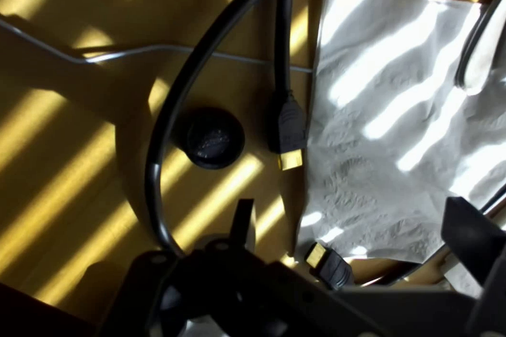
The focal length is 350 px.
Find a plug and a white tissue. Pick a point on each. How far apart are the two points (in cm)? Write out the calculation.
Plug: pixel (286, 130), depth ≈ 17.8 cm
White tissue: pixel (416, 143), depth ≈ 21.2 cm
Gap across the image ≈ 7.8 cm
Depth gap = 21.2 - 17.8 = 3.4 cm
Total distance = √(gap across the image² + depth gap²) = √(7.8² + 3.4²) = 8.5 cm
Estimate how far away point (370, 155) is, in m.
0.206
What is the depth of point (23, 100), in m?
0.154
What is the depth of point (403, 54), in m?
0.191
